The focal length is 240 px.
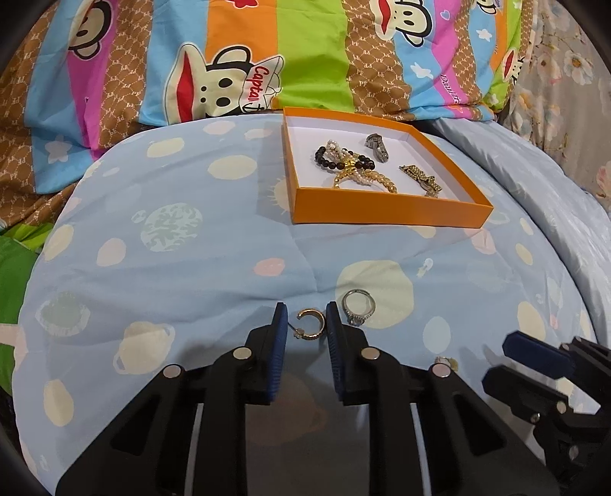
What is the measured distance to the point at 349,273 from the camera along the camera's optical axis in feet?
0.495

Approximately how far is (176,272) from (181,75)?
353mm

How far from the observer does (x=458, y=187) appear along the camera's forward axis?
0.235 meters

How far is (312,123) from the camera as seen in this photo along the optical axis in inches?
11.89

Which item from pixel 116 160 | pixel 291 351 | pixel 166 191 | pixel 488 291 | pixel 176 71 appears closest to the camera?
pixel 291 351

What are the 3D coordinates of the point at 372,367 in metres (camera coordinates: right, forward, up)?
(0.023, 0.071, -0.041)

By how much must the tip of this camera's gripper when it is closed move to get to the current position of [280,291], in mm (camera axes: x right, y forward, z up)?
(-14, 6, 9)

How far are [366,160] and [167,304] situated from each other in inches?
9.30

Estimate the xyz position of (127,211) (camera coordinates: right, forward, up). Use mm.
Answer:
(-157, 163, 32)

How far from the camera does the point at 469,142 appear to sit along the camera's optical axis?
13.84 inches

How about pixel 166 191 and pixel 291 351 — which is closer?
pixel 291 351

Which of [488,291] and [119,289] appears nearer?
[119,289]

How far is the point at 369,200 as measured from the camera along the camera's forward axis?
0.164 meters

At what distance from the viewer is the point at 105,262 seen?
129 millimetres

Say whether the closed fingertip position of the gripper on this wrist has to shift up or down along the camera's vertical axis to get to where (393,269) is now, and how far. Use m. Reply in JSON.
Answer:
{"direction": "up", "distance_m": 0.020}

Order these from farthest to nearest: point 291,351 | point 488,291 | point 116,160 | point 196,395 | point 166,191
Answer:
point 116,160 → point 166,191 → point 488,291 → point 291,351 → point 196,395

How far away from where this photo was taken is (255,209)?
0.180m

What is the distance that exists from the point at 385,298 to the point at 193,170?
208 millimetres

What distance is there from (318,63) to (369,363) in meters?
0.473

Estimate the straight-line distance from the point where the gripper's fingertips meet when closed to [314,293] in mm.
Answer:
13

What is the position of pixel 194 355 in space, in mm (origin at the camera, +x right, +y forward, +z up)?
(-58, 105, -57)

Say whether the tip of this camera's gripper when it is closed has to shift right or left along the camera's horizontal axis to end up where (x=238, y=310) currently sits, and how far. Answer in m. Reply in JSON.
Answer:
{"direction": "left", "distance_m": 0.037}

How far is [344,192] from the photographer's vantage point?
157 mm

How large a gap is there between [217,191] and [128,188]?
10.5 cm

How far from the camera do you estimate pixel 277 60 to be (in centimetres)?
31.9

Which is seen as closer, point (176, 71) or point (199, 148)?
point (199, 148)

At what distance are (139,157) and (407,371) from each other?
32.7cm
